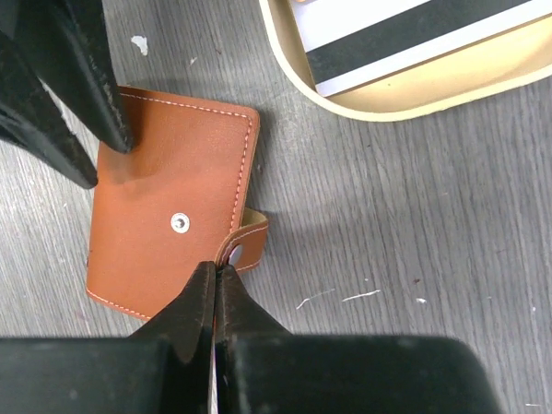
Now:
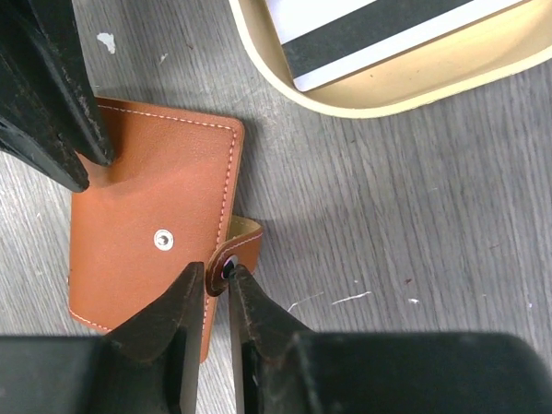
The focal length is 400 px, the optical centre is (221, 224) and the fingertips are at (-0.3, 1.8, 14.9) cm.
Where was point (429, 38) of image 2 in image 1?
[445, 51]
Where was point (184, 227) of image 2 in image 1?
[200, 211]
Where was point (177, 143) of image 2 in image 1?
[195, 130]
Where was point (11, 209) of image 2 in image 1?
[39, 199]
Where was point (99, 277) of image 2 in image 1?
[118, 259]
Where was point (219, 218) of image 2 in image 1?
[234, 203]
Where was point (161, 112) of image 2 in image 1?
[181, 101]
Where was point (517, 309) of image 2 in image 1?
[521, 312]
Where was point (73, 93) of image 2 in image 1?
[98, 81]
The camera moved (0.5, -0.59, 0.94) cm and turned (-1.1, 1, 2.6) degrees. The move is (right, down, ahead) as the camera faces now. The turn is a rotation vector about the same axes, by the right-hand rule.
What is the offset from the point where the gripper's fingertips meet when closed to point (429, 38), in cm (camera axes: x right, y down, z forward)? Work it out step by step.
In image 1: (445, 51)
Lens distortion: small
With the camera's turn undone = (445, 51) rotated by (1.1, -1, -2.6) degrees = (430, 34)
Disparity in y = 34 - 38 = -4 px, too small to triangulate
Estimated depth ≈ 13.0 cm
Right of the camera = (x - centre x) × depth / focal length = (429 - 221) × 13.0 / 400 = 6.8 cm
Down from the camera = (y - centre y) × depth / focal length = (38 - 224) × 13.0 / 400 = -6.0 cm
Offset = (right, down, depth) - fingertips = (6.8, -6.0, 13.0) - (-0.3, 1.8, 14.9) = (7.1, -7.8, -1.9) cm
If I closed now, would that point be between the fingertips? no
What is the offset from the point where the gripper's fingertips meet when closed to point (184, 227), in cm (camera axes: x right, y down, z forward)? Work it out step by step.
In image 1: (200, 211)
Lens distortion: too large to triangulate
Estimated depth ≈ 16.1 cm
Right of the camera = (x - centre x) × depth / focal length = (184 - 221) × 16.1 / 400 = -1.5 cm
Down from the camera = (y - centre y) × depth / focal length = (227 - 224) × 16.1 / 400 = 0.1 cm
Offset = (right, down, depth) - fingertips = (-1.5, 0.1, 16.1) - (-0.3, 1.8, 14.9) = (-1.2, -1.7, 1.2) cm
If I closed now, would that point be between the fingertips? no
